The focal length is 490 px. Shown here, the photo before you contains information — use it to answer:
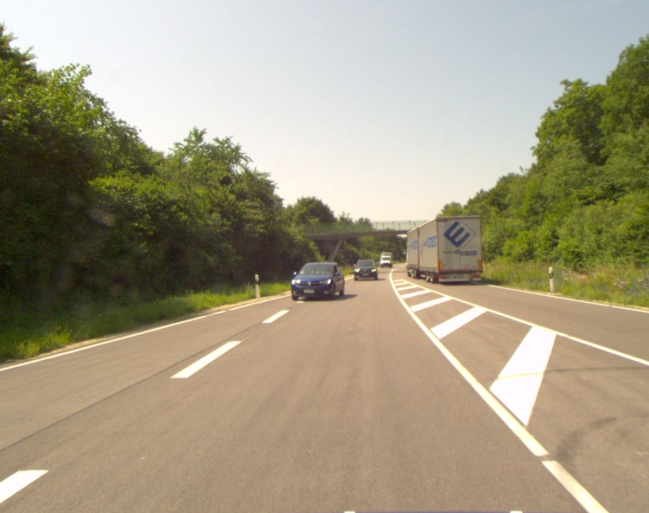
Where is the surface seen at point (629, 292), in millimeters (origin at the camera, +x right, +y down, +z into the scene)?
(11543, 1366, 17905)

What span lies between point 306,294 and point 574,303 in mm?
9773

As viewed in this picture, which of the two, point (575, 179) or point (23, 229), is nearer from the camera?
point (23, 229)

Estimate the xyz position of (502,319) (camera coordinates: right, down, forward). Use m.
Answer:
(4.68, 1.66, 12.61)

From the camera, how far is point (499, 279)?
3096 centimetres

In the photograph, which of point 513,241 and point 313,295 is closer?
point 313,295

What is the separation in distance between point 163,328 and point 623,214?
918 inches

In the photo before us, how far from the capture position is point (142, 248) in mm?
20446

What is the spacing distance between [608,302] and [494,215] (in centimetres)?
2972

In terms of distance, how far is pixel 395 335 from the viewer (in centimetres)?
1089

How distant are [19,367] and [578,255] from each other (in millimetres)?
26603

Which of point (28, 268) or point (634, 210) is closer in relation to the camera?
point (28, 268)

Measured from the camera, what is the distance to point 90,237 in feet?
63.0

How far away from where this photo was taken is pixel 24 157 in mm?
14930

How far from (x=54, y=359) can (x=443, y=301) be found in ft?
42.6

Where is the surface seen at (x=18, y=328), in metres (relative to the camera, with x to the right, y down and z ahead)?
(-8.06, 1.93, 13.51)

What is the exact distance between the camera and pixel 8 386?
25.6 ft

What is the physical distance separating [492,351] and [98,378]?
653 cm

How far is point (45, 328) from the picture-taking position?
46.3ft

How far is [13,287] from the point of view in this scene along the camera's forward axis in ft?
53.1

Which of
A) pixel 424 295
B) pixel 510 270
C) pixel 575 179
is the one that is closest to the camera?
pixel 424 295

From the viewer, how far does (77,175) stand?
16834 mm

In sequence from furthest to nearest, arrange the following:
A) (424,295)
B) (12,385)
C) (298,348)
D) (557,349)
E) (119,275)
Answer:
(424,295) → (119,275) → (298,348) → (557,349) → (12,385)
